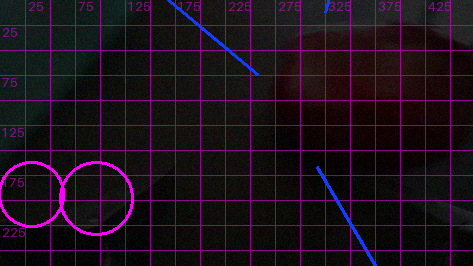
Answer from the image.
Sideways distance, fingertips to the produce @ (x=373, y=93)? The sideways correction needed to align the end effector with the produce @ (x=373, y=93) is 39 millimetres to the right.
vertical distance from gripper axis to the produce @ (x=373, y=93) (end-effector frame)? In the wrist view, the vertical jog that puts the tool tip in line with the produce @ (x=373, y=93) is 40 millimetres up.
